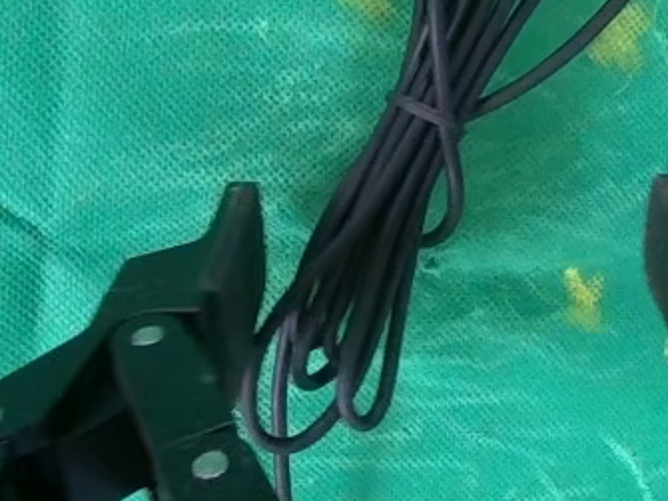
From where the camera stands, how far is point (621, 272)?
188mm

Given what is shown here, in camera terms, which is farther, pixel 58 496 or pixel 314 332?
pixel 314 332

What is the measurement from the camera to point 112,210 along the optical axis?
0.544 ft

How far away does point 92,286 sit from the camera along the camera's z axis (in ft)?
0.55

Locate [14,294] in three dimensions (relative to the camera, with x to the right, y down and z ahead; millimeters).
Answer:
(-59, 8, 167)

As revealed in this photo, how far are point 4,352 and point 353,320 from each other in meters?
0.07

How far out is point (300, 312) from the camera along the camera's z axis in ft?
0.55

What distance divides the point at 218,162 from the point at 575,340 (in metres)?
0.09

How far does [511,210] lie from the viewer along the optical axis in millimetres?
180

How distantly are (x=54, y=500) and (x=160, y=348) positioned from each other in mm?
21

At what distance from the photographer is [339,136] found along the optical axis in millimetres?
169

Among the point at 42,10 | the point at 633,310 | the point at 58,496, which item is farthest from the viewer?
the point at 633,310

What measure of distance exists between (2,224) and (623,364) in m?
0.13

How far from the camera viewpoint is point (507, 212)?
180 millimetres

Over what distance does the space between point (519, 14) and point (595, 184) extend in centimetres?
4.2

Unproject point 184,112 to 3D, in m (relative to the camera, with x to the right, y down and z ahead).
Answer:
(-0.027, -0.026, 0.163)

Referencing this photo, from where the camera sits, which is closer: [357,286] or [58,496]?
[58,496]

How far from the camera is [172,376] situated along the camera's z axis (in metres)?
0.10

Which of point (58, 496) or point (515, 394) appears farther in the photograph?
point (515, 394)

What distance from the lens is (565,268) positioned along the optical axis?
7.31 inches

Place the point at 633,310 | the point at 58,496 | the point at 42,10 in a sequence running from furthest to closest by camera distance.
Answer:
1. the point at 633,310
2. the point at 42,10
3. the point at 58,496

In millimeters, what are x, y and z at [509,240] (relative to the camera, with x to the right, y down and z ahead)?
(37, -2, 182)

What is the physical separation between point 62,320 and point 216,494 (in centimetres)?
9.2
